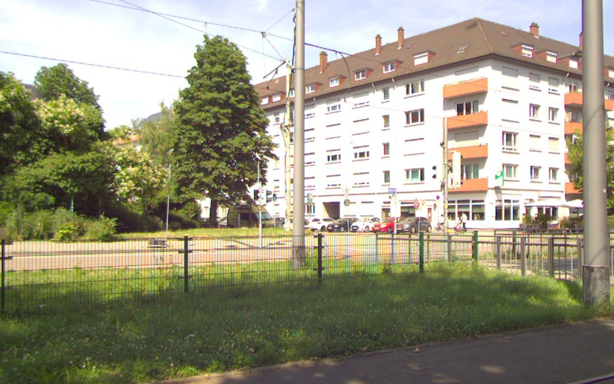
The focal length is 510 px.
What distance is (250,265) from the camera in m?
13.7

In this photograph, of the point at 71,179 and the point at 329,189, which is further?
the point at 329,189

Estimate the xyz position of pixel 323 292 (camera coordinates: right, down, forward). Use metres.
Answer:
(0.27, 1.63, 8.57)

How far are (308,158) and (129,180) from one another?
3671 cm

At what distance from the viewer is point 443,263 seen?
11.6 metres

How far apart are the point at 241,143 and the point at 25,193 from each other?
1656 cm

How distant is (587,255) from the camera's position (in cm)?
779

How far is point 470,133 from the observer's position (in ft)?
158

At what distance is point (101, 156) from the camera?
31.0 meters

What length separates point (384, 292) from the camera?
839 cm

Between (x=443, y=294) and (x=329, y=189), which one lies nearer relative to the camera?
(x=443, y=294)

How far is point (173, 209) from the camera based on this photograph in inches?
1977

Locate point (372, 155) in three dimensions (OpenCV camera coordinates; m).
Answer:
(7.12, -3.81, 55.94)

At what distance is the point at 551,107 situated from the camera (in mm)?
52736

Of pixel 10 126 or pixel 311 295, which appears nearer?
pixel 311 295

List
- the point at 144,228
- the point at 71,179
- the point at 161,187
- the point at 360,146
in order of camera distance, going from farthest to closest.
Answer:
1. the point at 360,146
2. the point at 161,187
3. the point at 144,228
4. the point at 71,179

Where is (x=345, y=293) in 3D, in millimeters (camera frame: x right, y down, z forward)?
(639, 1655, 8610)

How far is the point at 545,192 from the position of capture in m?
51.1

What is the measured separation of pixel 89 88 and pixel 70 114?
1705 inches

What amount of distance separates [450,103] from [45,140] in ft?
115

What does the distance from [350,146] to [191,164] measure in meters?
20.4

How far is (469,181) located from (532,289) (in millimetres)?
39538

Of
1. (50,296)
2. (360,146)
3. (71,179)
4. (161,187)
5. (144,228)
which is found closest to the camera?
(50,296)
